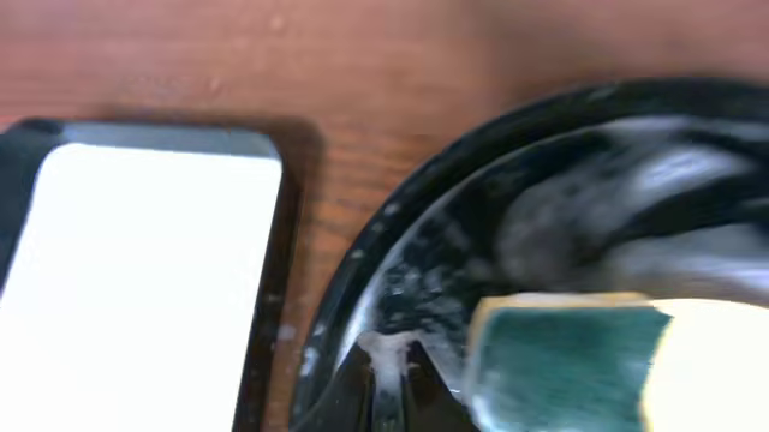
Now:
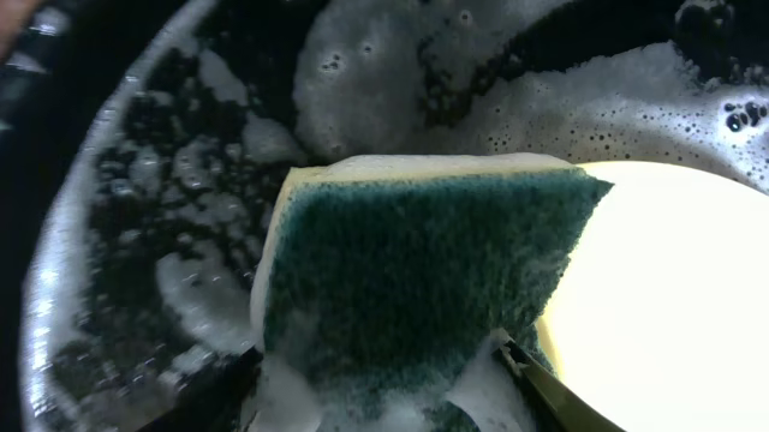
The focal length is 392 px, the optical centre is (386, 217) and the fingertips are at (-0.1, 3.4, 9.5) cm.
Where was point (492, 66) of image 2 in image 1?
[618, 233]
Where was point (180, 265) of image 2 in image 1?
[423, 336]
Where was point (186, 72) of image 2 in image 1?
[438, 230]
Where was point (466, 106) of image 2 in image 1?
[601, 255]
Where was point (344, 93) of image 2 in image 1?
[525, 246]
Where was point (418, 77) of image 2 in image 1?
[570, 238]
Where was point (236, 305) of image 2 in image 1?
[453, 364]
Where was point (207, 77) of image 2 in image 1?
[448, 233]
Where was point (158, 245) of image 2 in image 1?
[411, 323]
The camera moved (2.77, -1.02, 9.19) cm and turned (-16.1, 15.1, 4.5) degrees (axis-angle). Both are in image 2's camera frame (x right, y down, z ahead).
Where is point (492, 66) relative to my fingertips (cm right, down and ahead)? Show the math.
Same point in image 1: (618, 233)
Lens distortion: small
Corrected for the turn = (618, 233) rotated by (16.1, -15.1, -4.5) degrees = (496, 112)
Shift in y = 112 - 66 = 46 px
Pixels from centre = 112 - 217 = -105 px
Depth = (focal length * move down - pixels from centre * move ahead) / shift = (392 * (-1.02) - (-105) * 9.19) / 46 = (-399.84 - (-964.95)) / 46 = 565.11 / 46 = 12.3 cm
Right of the camera = (x - centre x) * depth / focal length = (492 - 386) * 12.3 / 392 = 3.3 cm
Down from the camera = (y - centre y) * depth / focal length = (66 - 217) * 12.3 / 392 = -4.7 cm
Offset = (right, down, depth) - fingertips = (3.3, -4.7, 12.3) - (-0.1, 3.4, 9.5) = (3.4, -8.1, 2.8) cm
Between the fingers? no
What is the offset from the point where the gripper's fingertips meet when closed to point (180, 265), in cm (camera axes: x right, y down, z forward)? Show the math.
Same point in image 1: (423, 336)
Lens distortion: small
Corrected for the turn = (423, 336) rotated by (16.1, -15.1, -4.5) degrees = (324, 223)
Shift in x = 324 - 180 = 144 px
Pixels from centre = 324 - 386 = -62 px
Depth = (focal length * move right - pixels from centre * move ahead) / shift = (392 * 2.77 - (-62) * 9.19) / 144 = (1085.84 - (-569.78)) / 144 = 1655.62 / 144 = 11.5 cm
Right of the camera = (x - centre x) * depth / focal length = (180 - 386) * 11.5 / 392 = -6.0 cm
Down from the camera = (y - centre y) * depth / focal length = (265 - 217) * 11.5 / 392 = 1.4 cm
Offset = (right, down, depth) - fingertips = (-6.0, 1.4, 11.5) - (-0.1, 3.4, 9.5) = (-5.9, -2.0, 2.0) cm
Between the fingers? no
